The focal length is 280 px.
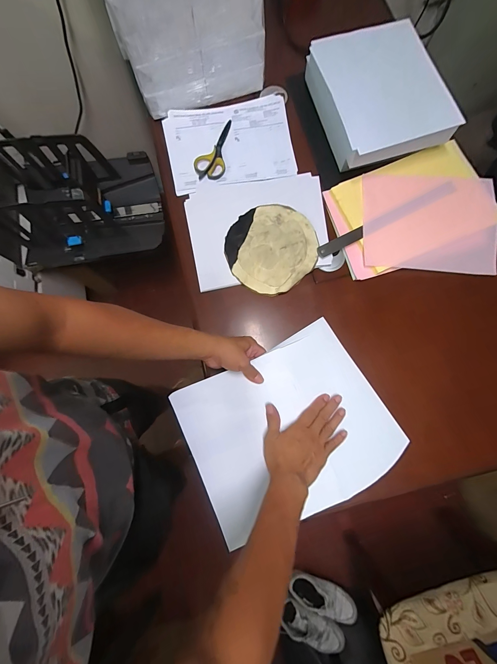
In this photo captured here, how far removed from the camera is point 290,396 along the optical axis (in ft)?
1.69

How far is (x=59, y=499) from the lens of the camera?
245mm

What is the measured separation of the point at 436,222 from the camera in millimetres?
564

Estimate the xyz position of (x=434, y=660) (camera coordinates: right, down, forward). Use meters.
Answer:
(0.444, 0.781, 0.672)

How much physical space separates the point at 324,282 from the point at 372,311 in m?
0.11

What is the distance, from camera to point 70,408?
341 mm

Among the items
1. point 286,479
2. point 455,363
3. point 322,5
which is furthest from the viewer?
point 322,5

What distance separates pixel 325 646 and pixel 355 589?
20.1cm

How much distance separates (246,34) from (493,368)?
807mm

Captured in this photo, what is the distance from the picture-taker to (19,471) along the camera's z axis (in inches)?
8.89

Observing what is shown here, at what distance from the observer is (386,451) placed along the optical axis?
0.51 metres

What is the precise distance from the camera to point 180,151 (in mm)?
657

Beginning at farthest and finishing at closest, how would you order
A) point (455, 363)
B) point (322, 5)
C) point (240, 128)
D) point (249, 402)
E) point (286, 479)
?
point (322, 5) > point (240, 128) > point (455, 363) > point (249, 402) > point (286, 479)

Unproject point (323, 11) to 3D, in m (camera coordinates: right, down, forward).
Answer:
(0.198, -0.843, 0.743)

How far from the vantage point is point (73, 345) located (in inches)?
13.76

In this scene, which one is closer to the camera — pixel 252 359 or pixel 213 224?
pixel 252 359

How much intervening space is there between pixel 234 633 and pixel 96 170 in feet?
4.14

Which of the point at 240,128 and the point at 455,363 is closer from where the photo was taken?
the point at 455,363

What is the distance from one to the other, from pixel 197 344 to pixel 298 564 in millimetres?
1269

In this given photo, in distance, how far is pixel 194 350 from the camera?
17.96 inches

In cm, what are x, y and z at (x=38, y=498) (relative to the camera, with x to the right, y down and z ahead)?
(-17.1, 13.6, 23.0)

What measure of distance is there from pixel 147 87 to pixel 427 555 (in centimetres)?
167.0

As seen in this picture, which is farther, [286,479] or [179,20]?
[179,20]
